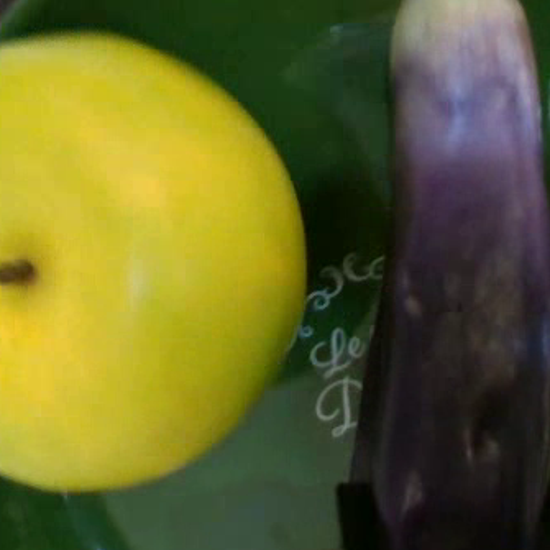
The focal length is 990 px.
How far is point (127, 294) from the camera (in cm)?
16.5
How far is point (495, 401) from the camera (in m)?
0.16
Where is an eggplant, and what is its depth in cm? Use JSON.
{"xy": [458, 430], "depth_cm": 15.8}
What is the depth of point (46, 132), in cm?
16.3
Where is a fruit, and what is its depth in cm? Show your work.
Location: (79, 237)
Edges: (81, 35), (81, 488)
Size in pixels = 488 − 35 = 453 px
Actual size ≈ 8.2 cm
Depth = focal length × actual size / size in pixels = 990 × 8.2 / 453 = 17.9 cm
